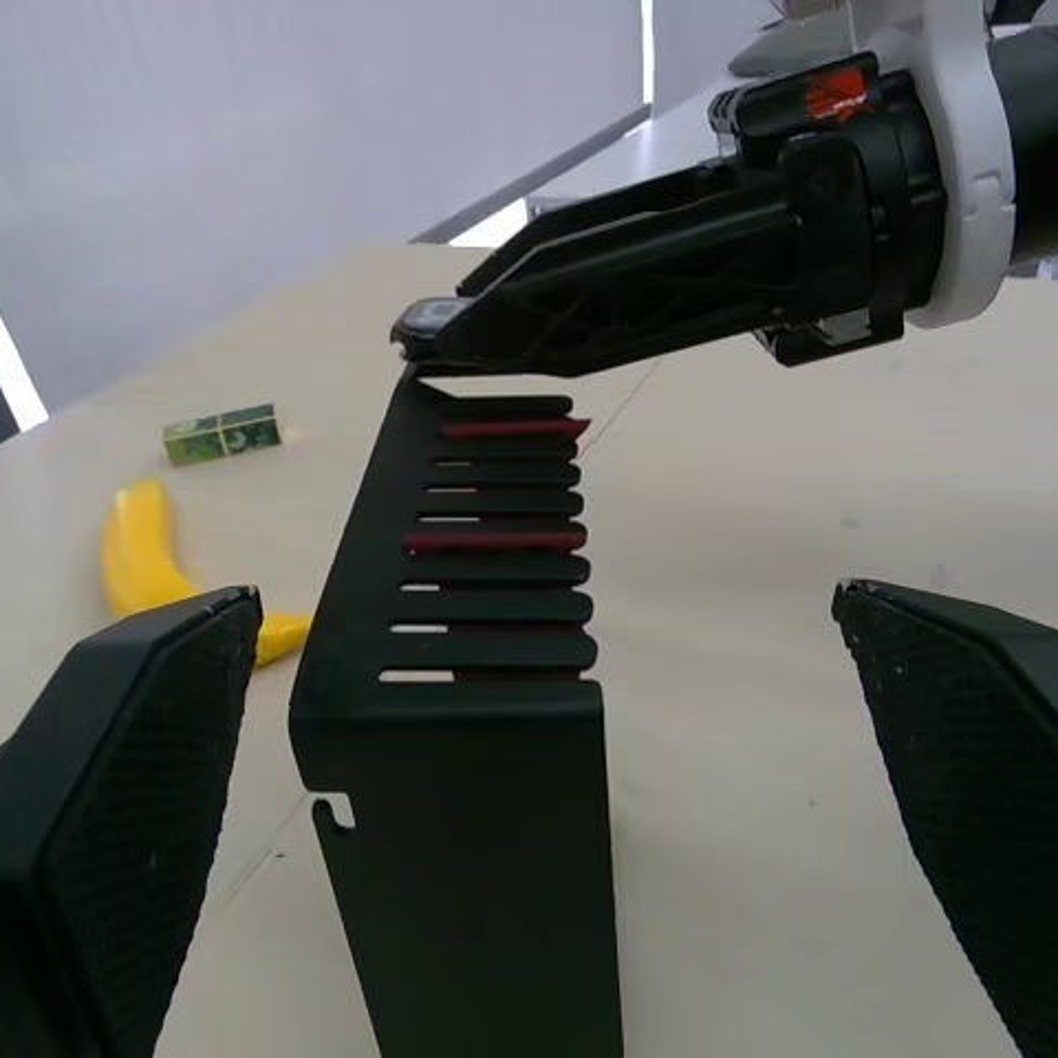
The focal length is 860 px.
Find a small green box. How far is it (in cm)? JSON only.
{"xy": [221, 430], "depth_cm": 53.8}
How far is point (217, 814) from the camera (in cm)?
8.7
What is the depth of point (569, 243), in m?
0.169
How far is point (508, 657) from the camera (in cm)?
12.9
